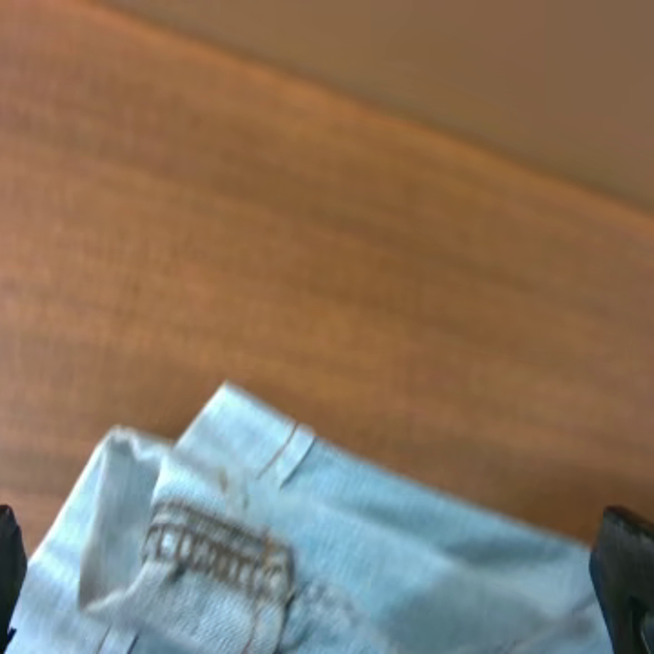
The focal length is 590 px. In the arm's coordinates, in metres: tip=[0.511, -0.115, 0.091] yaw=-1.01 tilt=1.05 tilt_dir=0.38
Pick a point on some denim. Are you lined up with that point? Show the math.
Denim: at (237, 544)
Going straight down, the gripper lands at: (220, 602)
Error right in the picture ≈ 0.003 m
Error up in the picture ≈ 0.016 m
Picture right, in the arm's axes = (cos(yaw), sin(yaw)) = (cos(-1.01), sin(-1.01)) = (0.532, -0.847)
Picture up, in the arm's axes = (-sin(yaw), cos(yaw)) = (0.847, 0.532)
Move = error right × picture right + error up × picture up = 0.003 × (0.532, -0.847) + 0.016 × (0.847, 0.532) = (0.015, 0.006) m
Target = tip + move = (0.511, -0.115) + (0.015, 0.006) = (0.526, -0.109) m
Distance to move = √(0.015² + 0.006²) = 0.016 m
Lined up (within 0.02 m)? 0.016 < 0.02, so yes
